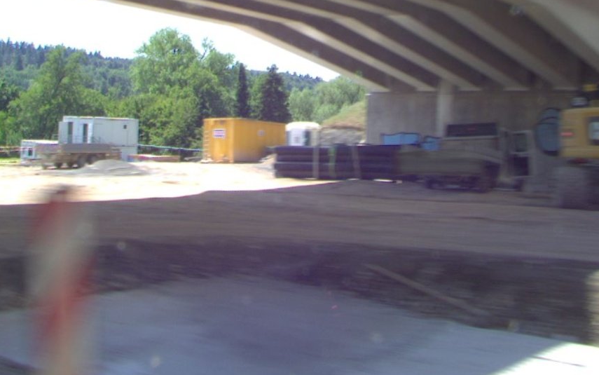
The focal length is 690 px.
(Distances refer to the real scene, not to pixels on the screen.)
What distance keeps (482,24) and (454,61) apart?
6.73 metres

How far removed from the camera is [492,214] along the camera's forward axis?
16.6 m

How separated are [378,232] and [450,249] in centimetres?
215

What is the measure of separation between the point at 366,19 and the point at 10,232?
1573 centimetres

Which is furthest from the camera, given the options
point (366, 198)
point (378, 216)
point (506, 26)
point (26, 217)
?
point (506, 26)

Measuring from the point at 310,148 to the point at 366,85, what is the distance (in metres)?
5.17

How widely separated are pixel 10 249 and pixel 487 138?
1767 cm

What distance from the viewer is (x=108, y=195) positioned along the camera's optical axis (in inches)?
790

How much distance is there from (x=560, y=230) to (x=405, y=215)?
11.6 feet

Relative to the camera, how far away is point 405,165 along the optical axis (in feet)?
70.9

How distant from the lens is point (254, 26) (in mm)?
24948

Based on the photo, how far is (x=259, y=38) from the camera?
25.3 metres

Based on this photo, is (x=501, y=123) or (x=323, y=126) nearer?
(x=501, y=123)

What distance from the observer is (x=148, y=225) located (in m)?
12.5

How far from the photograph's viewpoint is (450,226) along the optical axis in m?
14.3

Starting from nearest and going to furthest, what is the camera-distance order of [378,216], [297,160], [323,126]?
1. [378,216]
2. [297,160]
3. [323,126]

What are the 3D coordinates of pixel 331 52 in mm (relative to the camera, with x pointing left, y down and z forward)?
(-1318, -5430, 28417)

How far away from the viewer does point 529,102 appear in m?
28.3

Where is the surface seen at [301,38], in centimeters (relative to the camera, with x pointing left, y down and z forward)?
(-8, -567, 2692)

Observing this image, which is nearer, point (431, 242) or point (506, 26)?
point (431, 242)

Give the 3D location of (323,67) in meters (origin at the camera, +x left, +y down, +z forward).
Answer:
(-0.97, -4.80, 28.44)

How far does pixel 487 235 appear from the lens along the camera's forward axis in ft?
43.0

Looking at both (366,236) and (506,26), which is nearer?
(366,236)
